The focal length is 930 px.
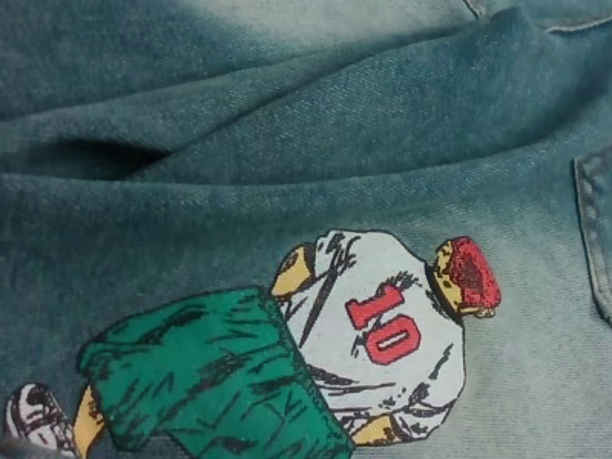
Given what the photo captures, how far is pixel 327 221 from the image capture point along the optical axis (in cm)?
25.4

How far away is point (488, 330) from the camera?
0.279 metres

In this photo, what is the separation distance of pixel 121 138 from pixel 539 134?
0.153 m

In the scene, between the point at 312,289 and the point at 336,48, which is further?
the point at 336,48

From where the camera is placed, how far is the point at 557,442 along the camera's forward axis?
10.95 inches

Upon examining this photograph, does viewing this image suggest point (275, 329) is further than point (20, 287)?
Yes

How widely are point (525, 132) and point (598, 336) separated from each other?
0.072 metres

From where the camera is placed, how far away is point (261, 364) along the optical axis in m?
0.226

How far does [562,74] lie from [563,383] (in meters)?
0.104

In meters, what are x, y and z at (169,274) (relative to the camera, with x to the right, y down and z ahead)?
(-0.032, 0.010, 0.219)

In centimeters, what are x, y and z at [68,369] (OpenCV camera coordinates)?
(-5.0, 2.9, 19.7)

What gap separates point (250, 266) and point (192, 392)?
38 millimetres

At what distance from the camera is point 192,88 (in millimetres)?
231

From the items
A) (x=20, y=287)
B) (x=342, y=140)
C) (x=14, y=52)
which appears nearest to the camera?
(x=20, y=287)

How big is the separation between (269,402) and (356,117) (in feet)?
0.270

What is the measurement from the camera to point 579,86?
0.323 m

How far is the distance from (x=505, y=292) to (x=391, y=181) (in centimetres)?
6.1

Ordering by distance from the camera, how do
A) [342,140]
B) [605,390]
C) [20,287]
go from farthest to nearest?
[605,390] → [342,140] → [20,287]

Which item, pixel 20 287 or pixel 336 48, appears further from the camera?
pixel 336 48

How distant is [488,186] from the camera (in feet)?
0.914

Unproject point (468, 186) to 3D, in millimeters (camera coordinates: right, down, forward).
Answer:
(48, -13, 273)

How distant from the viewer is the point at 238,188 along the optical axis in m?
0.227

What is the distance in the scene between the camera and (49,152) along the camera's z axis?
0.201 m
